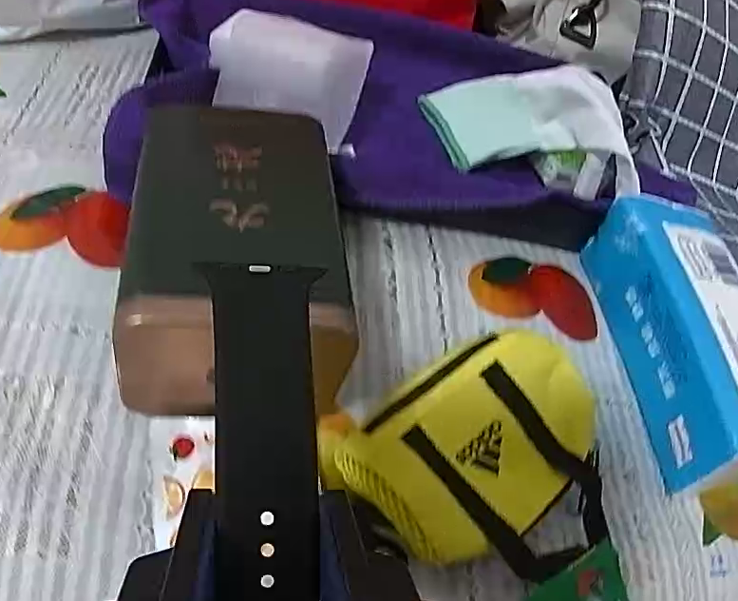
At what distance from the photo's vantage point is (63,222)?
258 mm

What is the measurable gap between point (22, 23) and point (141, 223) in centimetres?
27.5

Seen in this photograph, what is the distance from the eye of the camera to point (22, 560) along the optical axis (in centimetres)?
16.1

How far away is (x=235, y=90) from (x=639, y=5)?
0.362m

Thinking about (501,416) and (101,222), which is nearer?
(501,416)

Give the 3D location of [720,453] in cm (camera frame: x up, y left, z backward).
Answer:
(-6.4, -16.6, -22.9)

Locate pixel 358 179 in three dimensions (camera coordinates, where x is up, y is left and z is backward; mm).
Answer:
(60, 4, -288)

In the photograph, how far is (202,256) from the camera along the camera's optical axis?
0.188 m

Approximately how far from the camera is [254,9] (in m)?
0.396

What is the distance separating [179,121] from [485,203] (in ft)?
0.516

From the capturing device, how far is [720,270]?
0.968 feet

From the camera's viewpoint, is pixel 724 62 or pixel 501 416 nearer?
pixel 501 416

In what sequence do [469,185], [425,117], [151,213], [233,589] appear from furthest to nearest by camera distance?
[425,117]
[469,185]
[151,213]
[233,589]

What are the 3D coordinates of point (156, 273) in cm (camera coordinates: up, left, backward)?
(0.9, 6.8, -17.9)

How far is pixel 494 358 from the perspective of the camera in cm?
24.2

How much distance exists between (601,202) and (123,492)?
28.7 centimetres

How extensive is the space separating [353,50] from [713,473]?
0.312 meters

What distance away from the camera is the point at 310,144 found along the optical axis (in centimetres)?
24.1

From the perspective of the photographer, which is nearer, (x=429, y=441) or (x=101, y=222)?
(x=429, y=441)

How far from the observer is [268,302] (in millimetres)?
125

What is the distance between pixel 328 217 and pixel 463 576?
5.77 inches

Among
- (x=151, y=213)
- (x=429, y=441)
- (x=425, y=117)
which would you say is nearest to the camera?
(x=151, y=213)

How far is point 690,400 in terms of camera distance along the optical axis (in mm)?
252
